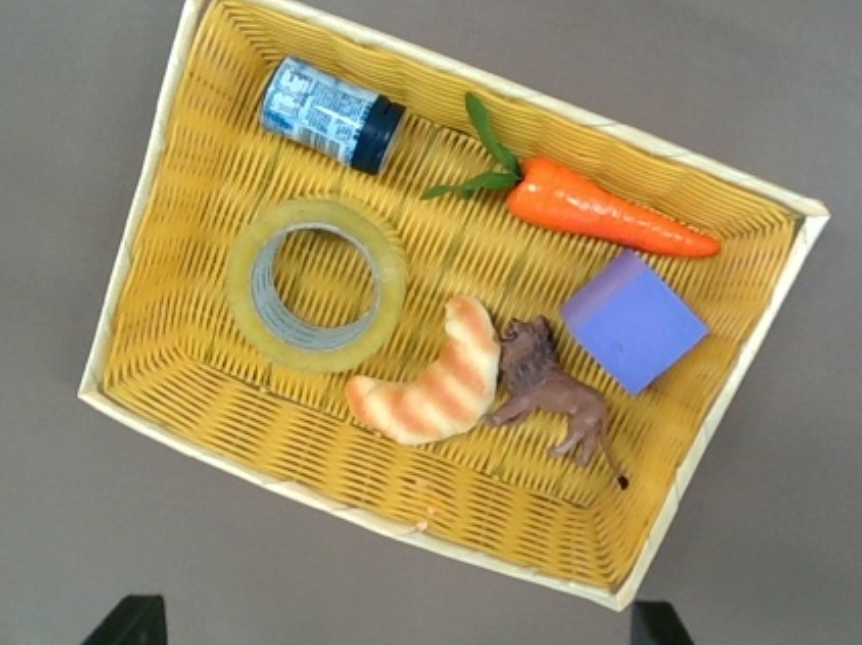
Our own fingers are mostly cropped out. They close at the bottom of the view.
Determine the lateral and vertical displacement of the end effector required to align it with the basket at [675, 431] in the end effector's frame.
Aligning the claw with the basket at [675, 431] in gripper coordinates takes 15.2 centimetres right and 4.4 centimetres down.
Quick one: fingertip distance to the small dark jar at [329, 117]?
approx 36.0 centimetres
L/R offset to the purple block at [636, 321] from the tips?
12.0 centimetres right, approximately.
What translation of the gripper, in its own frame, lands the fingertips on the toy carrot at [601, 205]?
Go 10.3 centimetres right, 10.0 centimetres up and 34.0 centimetres forward.
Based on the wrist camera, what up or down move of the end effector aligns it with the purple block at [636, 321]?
Estimate: 2.9 centimetres up.
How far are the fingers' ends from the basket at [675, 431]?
37.3 centimetres in a straight line.
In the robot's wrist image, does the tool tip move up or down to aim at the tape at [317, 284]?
The answer is up.
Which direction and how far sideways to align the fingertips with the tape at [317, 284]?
Around 8.2 centimetres left.
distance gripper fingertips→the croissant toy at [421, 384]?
The gap is 36.9 centimetres.
